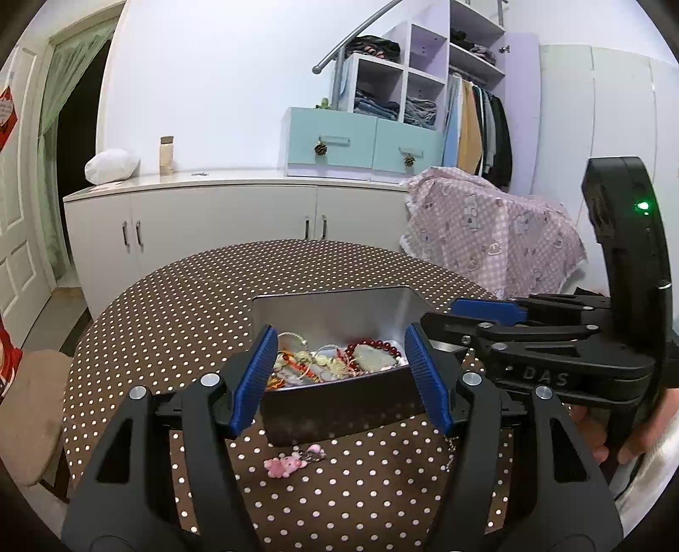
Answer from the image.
Give me the range from the camera to point (239, 270).
~0.365 meters
Give me the range from the camera to point (332, 237).
~1.052 meters
Give me the range from the camera to point (325, 226).
~1.025 meters
Give me the range from the camera to point (541, 161).
~1.058 meters
